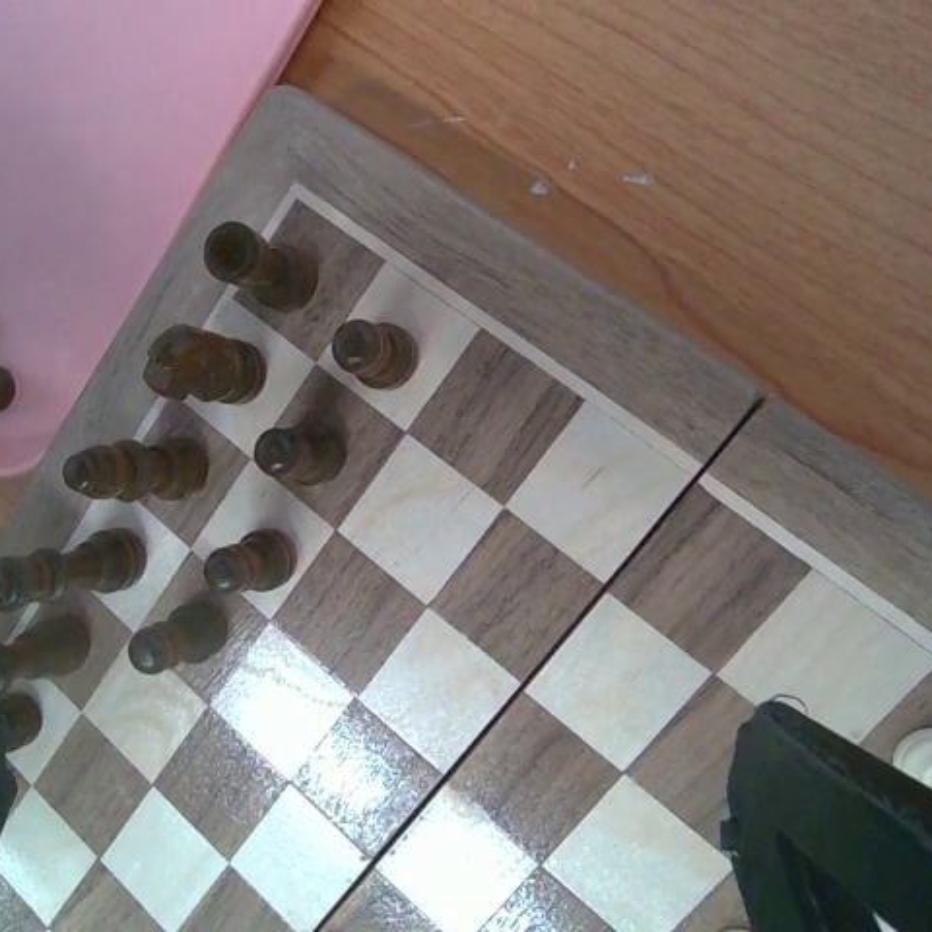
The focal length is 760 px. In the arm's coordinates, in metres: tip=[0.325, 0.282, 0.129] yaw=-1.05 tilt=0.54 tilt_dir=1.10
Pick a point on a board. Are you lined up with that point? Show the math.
Board: at (501, 670)
Going straight down, the gripper lands at: (494, 607)
Offset right in the picture ≈ 0.003 m
Offset up in the picture ≈ -0.015 m
Picture right, in the arm's axes = (cos(yaw), sin(yaw)) = (cos(-1.05), sin(-1.05)) = (0.498, -0.867)
Picture up, in the arm's axes = (-sin(yaw), cos(yaw)) = (0.867, 0.498)
Move = offset right × picture right + offset up × picture up = 0.003 × (0.498, -0.867) + (-0.015) × (0.867, 0.498) = (-0.012, -0.010) m
Target = tip + move = (0.325, 0.282) + (-0.012, -0.010) = (0.313, 0.272) m
Distance to move = √((-0.012)² + (-0.010)²) = 0.016 m
Lined up (within 0.02 m)? 0.016 < 0.02, so yes
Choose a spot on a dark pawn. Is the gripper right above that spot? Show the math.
Dark pawn: at (276, 276)
Going straight down, the gripper lands at: (494, 607)
Offset right in the picture ≈ -0.049 m
Offset up in the picture ≈ 0.077 m
Picture right, in the arm's axes = (cos(yaw), sin(yaw)) = (cos(-1.05), sin(-1.05)) = (0.498, -0.867)
Picture up, in the arm's axes = (-sin(yaw), cos(yaw)) = (0.867, 0.498)
Move = offset right × picture right + offset up × picture up = -0.049 × (0.498, -0.867) + 0.077 × (0.867, 0.498) = (0.042, 0.081) m
Target = tip + move = (0.325, 0.282) + (0.042, 0.081) = (0.367, 0.363) m
Distance to move = √(0.042² + 0.081²) = 0.091 m
Lined up (within 0.02 m)? 0.091 ≥ 0.02, so no
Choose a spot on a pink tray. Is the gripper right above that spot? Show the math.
Pink tray: at (18, 154)
Going straight down, the gripper lands at: (494, 607)
Offset right in the picture ≈ -0.161 m
Offset up in the picture ≈ 0.134 m
Picture right, in the arm's axes = (cos(yaw), sin(yaw)) = (cos(-1.05), sin(-1.05)) = (0.498, -0.867)
Picture up, in the arm's axes = (-sin(yaw), cos(yaw)) = (0.867, 0.498)
Move = offset right × picture right + offset up × picture up = -0.161 × (0.498, -0.867) + 0.134 × (0.867, 0.498) = (0.036, 0.206) m
Target = tip + move = (0.325, 0.282) + (0.036, 0.206) = (0.361, 0.488) m
Distance to move = √(0.036² + 0.206²) = 0.209 m
Lined up (within 0.02 m)? 0.209 ≥ 0.02, so no
